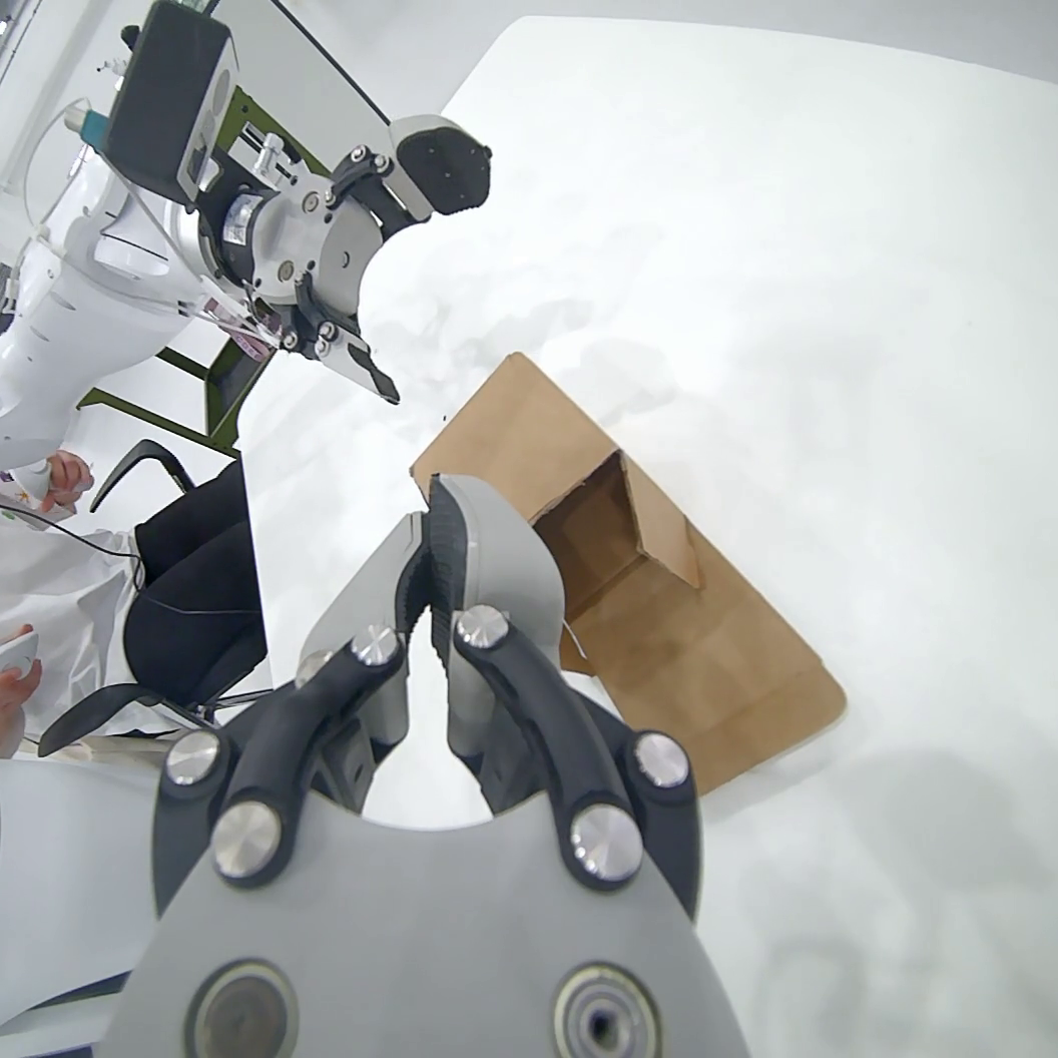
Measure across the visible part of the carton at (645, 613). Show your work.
Actual span ≈ 19.6 cm
Endpoints: (457, 414), (777, 753)
Span in the image = √((777 − 457)² + (753 − 414)²) = 466 px
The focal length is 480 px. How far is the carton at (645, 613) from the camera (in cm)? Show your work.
Distance from the camera = focal length × actual span / span in the image = 480 × 19.6 / 466 = 20.2 cm
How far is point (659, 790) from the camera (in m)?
0.063
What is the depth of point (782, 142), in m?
0.249
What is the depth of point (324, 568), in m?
0.427
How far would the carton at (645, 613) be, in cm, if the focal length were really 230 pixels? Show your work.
Distance from the camera = focal length × actual span / span in the image = 230 × 19.6 / 466 = 9.7 cm
